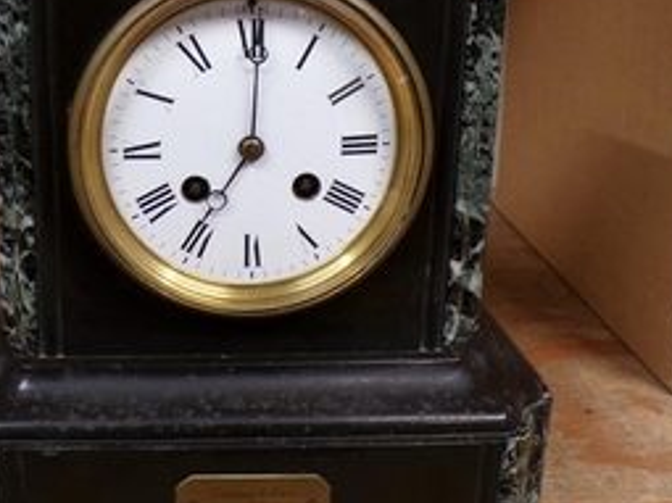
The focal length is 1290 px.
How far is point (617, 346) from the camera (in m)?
0.644
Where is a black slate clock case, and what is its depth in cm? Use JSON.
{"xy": [204, 391], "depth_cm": 48.5}
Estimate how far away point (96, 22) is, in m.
0.468
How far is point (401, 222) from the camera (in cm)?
48.5
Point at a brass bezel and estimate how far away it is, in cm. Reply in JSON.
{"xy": [272, 288], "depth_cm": 49.0}
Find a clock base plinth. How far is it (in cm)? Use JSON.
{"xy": [235, 459], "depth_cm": 47.5}
